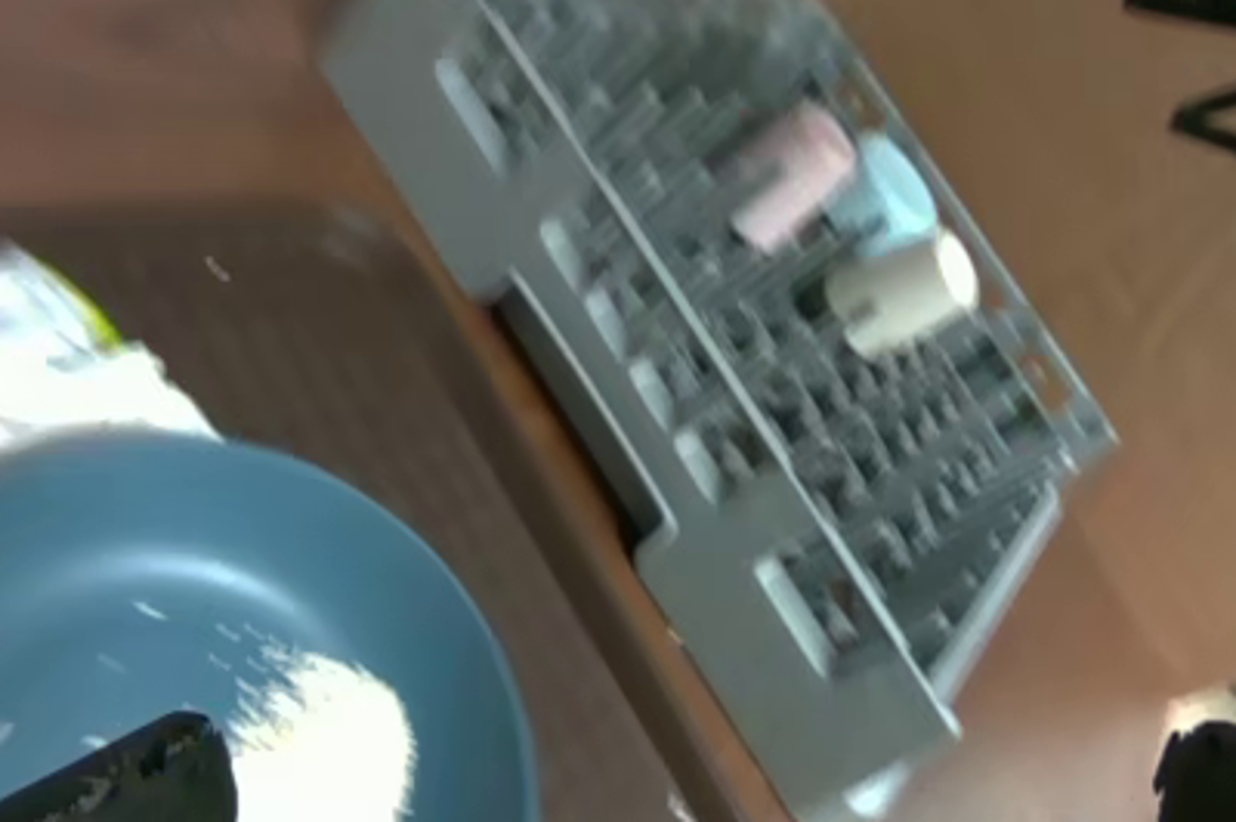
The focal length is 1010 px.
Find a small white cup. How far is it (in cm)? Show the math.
Position in the image: (906, 288)
Endpoints: (842, 320), (970, 256)
Size in pixels = √((970 − 842)² + (320 − 256)²) = 143 px
Physical size ≈ 9.9 cm
Distance from the camera = focal length × physical size / size in pixels = 1010 × 9.9 / 143 = 69.9 cm
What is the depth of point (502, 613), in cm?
42.0
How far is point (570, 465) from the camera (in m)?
0.50
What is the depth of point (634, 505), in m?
0.49
